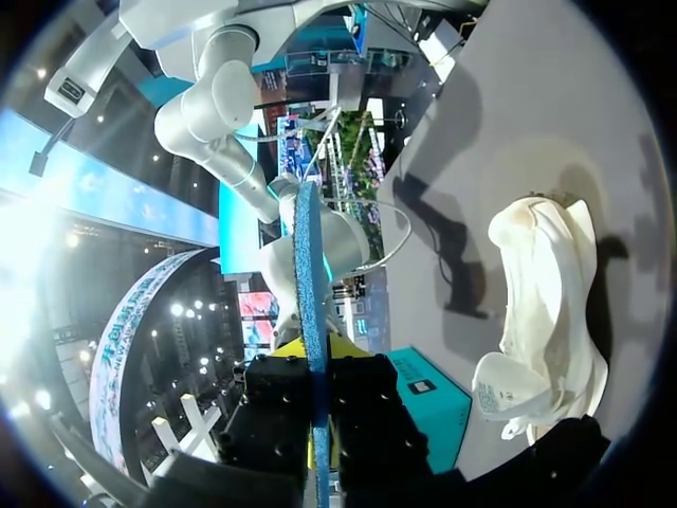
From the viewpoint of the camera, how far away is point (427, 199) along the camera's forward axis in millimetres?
488

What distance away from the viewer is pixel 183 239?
4333 mm

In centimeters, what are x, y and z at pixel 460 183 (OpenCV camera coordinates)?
(23.5, -12.6, 34.4)

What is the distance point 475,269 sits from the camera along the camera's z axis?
331mm

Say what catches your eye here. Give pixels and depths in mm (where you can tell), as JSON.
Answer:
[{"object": "shoe", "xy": [546, 306]}, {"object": "insole", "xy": [306, 254], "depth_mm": 77}]

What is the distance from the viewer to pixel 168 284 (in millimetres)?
3877

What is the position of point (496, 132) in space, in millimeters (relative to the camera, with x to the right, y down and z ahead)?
(234, -170, 217)

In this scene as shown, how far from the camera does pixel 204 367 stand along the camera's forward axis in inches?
184.10

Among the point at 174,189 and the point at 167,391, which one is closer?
the point at 167,391

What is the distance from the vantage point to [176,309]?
4054 mm

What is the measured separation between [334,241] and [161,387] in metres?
5.31

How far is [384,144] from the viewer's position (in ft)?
8.56

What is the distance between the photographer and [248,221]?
7.185 ft

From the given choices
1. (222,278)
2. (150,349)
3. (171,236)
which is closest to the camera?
(150,349)

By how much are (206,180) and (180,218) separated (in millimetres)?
1866

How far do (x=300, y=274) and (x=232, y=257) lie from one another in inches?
91.03

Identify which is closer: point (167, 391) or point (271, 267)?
point (271, 267)

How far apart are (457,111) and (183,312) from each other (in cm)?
566.5
